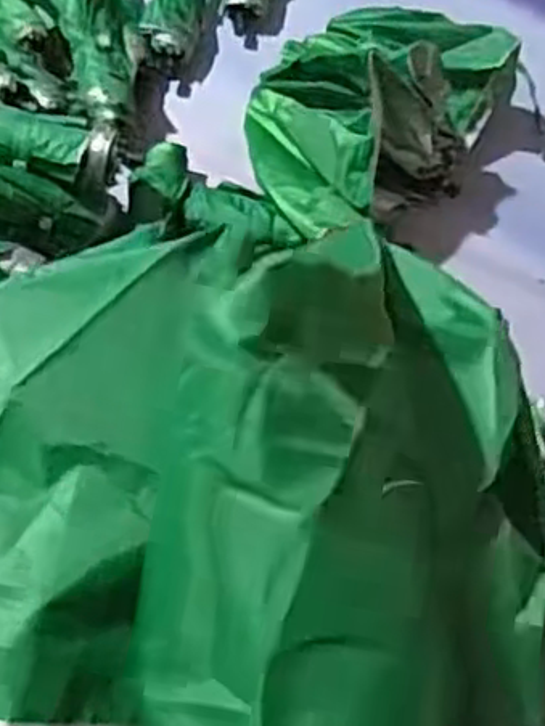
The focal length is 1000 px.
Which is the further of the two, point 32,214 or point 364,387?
point 32,214

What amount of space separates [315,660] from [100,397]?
0.134 meters

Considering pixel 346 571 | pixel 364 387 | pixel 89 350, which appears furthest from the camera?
pixel 89 350

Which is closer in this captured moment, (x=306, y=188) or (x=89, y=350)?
(x=89, y=350)

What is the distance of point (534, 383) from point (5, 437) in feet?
2.297

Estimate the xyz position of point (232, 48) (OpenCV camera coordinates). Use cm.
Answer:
(-4.3, -33.9, 107.3)

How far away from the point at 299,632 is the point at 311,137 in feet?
2.458

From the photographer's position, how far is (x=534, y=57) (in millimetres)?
1051

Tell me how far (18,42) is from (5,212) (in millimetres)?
200

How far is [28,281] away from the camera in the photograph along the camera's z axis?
0.382 meters

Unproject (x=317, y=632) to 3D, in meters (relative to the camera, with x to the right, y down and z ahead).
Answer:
(0.012, 0.072, 0.268)

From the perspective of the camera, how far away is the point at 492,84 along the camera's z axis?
1004 mm

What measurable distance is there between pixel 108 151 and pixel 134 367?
22.83 inches

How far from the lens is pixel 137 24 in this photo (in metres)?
1.025

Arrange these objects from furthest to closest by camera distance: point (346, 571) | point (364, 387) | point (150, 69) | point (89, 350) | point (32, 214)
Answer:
1. point (150, 69)
2. point (32, 214)
3. point (89, 350)
4. point (364, 387)
5. point (346, 571)

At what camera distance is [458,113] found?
3.213 feet

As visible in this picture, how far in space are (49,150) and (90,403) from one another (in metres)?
0.589

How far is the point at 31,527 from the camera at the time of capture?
0.336 m

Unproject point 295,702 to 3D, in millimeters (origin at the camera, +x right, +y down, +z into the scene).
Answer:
(6, 91, 266)

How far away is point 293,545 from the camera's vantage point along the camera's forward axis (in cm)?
27.2

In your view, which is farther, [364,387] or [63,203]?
[63,203]

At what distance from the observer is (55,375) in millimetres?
356

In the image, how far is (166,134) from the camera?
1.032 meters
